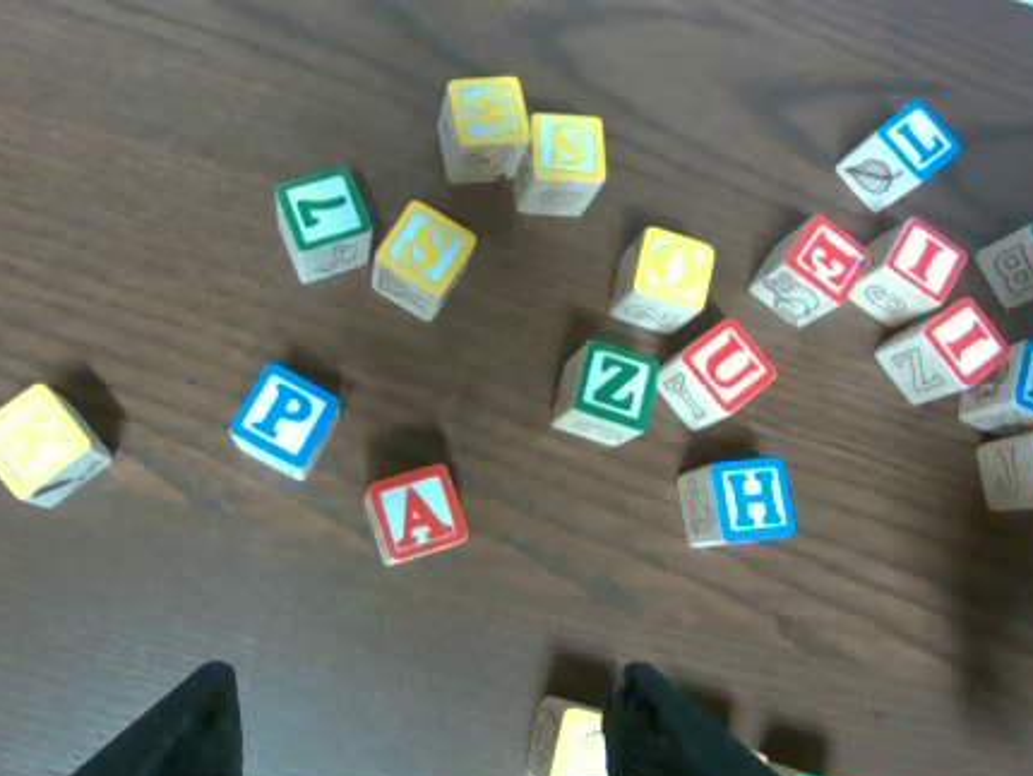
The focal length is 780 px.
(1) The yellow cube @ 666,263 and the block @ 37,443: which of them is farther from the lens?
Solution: The yellow cube
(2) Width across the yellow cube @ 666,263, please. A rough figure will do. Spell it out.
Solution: Four centimetres
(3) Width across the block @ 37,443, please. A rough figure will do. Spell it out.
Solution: Three centimetres
